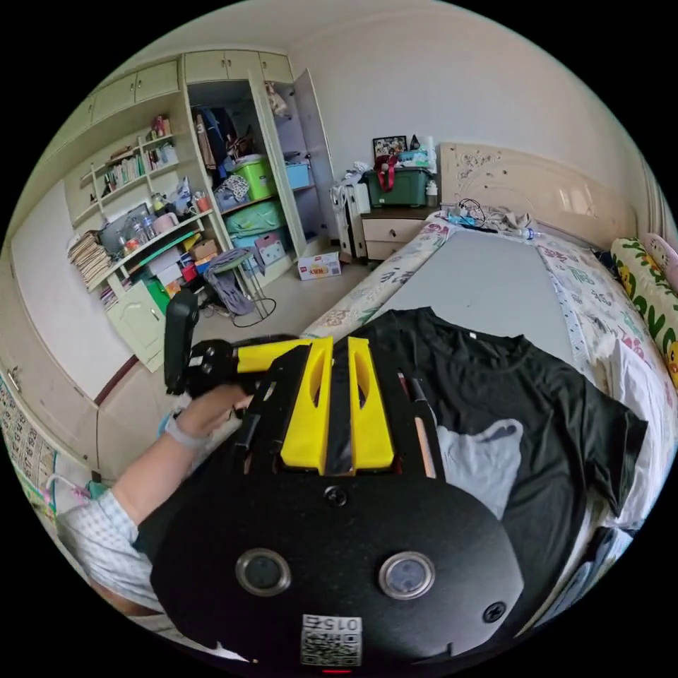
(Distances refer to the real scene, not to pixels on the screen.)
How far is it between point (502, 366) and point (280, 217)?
2.41m

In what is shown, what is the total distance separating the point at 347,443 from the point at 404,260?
0.73 m

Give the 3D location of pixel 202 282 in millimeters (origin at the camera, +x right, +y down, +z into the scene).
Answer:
(-1551, -724, 1878)

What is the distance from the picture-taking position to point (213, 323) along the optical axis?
5.943ft

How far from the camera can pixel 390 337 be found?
0.41 meters

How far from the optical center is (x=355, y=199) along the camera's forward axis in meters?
1.54

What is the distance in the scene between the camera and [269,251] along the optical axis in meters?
2.12

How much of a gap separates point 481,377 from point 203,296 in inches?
103.25

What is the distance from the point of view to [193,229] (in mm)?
1417

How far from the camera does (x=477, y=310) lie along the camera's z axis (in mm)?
432

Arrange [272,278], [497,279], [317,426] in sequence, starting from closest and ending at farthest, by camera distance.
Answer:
[317,426] → [497,279] → [272,278]

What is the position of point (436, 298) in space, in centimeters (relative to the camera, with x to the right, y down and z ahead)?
(26.3, -13.1, 49.9)

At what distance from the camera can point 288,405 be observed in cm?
7.7

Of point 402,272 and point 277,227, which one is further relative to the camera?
point 277,227

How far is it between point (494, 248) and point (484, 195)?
110.2 cm

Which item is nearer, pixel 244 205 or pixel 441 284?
pixel 441 284

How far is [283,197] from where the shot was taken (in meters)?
1.69

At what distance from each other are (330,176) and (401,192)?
3.365ft

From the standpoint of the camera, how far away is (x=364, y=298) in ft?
1.98

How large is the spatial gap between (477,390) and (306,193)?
9.434 ft

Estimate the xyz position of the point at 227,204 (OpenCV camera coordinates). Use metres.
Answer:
(-1.108, -1.400, 1.499)

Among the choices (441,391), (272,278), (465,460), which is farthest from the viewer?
(272,278)

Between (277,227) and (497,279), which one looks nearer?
(497,279)
